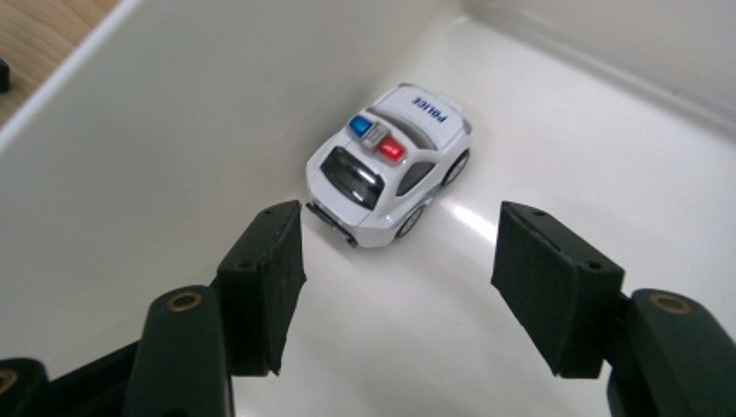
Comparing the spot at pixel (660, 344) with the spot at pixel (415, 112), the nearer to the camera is the spot at pixel (660, 344).
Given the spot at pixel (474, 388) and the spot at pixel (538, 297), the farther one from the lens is the spot at pixel (474, 388).
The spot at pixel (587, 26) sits 14 cm from the camera.
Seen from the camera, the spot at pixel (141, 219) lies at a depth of 10 cm.
